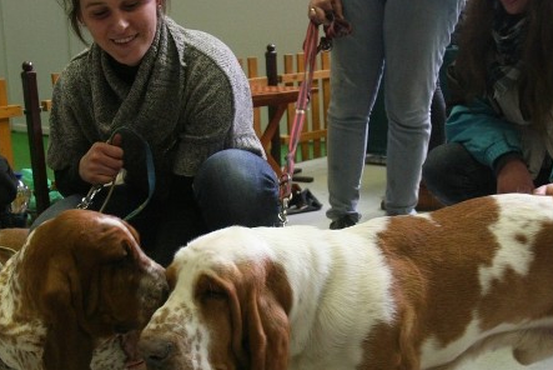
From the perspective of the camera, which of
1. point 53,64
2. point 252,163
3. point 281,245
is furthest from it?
point 53,64

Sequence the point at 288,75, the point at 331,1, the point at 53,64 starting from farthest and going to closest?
the point at 53,64 → the point at 288,75 → the point at 331,1

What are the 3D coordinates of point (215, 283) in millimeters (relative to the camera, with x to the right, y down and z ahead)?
(-103, 164, 1231)

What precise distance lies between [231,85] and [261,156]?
8.8 inches

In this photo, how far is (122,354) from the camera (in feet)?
5.51

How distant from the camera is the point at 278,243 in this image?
4.49ft

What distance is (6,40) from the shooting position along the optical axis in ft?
26.0

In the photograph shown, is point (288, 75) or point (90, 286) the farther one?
point (288, 75)

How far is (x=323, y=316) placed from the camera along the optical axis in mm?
1365

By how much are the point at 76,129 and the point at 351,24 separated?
103 centimetres

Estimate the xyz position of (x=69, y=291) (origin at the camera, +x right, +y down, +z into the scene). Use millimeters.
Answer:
(-403, 207, 1423)

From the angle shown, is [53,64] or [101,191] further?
[53,64]

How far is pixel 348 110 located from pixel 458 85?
502 mm

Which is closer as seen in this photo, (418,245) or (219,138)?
(418,245)

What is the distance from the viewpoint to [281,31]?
20.5ft

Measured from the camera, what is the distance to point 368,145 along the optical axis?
4985mm

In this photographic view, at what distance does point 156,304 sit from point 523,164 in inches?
45.3

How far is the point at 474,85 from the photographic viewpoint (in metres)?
2.16

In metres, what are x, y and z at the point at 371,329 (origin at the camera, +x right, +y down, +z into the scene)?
(0.17, 0.27, 1.36)

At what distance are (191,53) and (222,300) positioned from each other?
105cm

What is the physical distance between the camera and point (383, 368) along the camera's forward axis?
139 cm

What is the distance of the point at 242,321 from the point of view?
4.10 ft

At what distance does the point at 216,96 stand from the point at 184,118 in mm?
118
